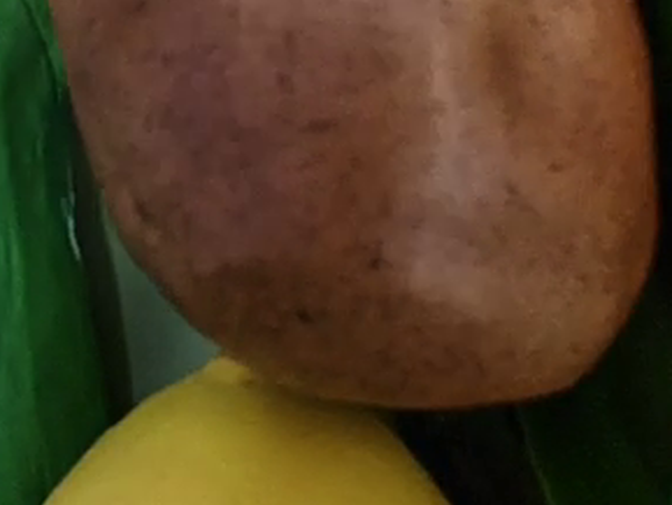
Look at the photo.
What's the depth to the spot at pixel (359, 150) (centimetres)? Approx. 6 centimetres.
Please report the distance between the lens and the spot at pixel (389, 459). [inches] Approx. 3 inches.
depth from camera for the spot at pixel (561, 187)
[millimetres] Approx. 64 millimetres.
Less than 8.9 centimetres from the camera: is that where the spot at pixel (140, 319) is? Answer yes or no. No.
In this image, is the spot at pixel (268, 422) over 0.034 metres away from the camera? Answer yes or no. Yes.
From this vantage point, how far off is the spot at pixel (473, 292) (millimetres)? Approx. 63 millimetres.
